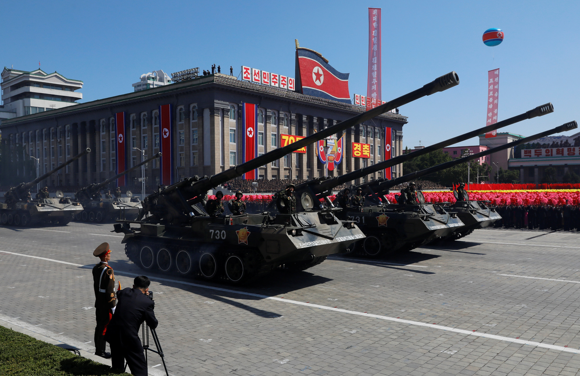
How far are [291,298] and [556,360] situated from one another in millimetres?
5134

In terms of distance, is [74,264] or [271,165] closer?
[74,264]

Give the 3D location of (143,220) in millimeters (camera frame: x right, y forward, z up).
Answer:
(-4552, 14247, -1007)

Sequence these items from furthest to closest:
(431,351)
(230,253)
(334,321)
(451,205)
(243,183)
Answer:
(243,183)
(451,205)
(230,253)
(334,321)
(431,351)

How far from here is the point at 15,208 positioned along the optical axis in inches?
1063

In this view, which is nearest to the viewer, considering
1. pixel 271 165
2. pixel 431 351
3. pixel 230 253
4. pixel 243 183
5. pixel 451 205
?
pixel 431 351

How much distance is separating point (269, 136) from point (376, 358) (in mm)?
50329

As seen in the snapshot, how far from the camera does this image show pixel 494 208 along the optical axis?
753 inches

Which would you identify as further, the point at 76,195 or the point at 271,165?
the point at 271,165

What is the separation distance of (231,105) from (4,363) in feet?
156

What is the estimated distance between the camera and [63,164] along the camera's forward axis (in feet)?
87.0

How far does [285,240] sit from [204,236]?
8.76 feet

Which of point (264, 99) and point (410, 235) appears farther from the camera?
point (264, 99)

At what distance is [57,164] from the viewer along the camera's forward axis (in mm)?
69472

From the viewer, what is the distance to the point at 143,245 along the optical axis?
42.9 feet

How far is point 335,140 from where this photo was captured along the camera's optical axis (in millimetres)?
59200

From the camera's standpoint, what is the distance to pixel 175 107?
5354 centimetres

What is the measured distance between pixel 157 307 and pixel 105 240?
1206cm

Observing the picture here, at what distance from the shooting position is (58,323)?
7.99 metres

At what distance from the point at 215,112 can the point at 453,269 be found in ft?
132

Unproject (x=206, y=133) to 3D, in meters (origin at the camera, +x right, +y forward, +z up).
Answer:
(-9.23, 50.60, 6.00)

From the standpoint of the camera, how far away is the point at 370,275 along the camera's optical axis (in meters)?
12.1

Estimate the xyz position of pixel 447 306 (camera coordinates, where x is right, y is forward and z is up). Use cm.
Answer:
(307, 890, -231)
